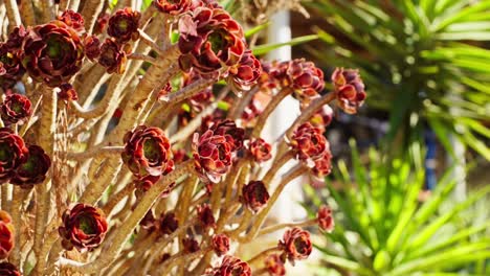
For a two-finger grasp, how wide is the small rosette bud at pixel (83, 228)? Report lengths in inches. 3.2 inches
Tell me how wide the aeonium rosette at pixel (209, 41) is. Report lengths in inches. 4.3 inches
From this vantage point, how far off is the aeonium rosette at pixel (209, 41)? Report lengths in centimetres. 196.2 centimetres
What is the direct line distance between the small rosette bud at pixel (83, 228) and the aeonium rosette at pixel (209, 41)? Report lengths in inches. 15.6 inches
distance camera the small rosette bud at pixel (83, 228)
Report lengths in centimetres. 206.3 centimetres
